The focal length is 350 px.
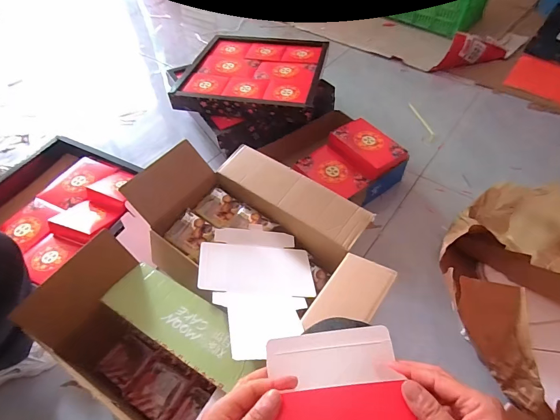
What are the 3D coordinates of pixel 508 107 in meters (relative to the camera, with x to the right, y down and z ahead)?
(0.876, -0.393, 1.337)

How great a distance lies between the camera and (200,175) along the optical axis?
850 mm

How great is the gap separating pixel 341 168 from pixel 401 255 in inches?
11.83

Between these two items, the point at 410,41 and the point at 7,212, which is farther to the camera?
the point at 410,41

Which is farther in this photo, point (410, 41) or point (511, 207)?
point (410, 41)

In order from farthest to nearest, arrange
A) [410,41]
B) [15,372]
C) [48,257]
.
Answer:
[410,41] > [48,257] > [15,372]

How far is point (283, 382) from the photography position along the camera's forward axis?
325 mm

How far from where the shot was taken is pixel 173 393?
653mm

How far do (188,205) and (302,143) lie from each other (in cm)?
61.3

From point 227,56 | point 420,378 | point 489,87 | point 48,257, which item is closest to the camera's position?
point 420,378

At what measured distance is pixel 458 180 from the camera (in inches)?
44.49

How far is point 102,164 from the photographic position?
1.079 meters

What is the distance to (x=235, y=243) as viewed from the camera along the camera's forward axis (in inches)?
29.92

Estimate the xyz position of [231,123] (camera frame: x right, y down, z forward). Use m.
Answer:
(-0.148, -0.264, 1.059)

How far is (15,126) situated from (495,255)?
173.7 cm

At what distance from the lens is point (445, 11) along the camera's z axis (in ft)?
5.419

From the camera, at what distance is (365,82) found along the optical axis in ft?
4.942

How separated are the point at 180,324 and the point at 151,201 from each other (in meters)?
0.307

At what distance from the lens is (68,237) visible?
913mm

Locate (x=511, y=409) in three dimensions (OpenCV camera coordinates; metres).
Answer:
(0.448, 0.386, 0.675)

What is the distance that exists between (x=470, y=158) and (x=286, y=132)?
2.073 feet

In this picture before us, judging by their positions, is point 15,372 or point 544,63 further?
point 544,63

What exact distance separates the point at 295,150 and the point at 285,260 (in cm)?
66.3
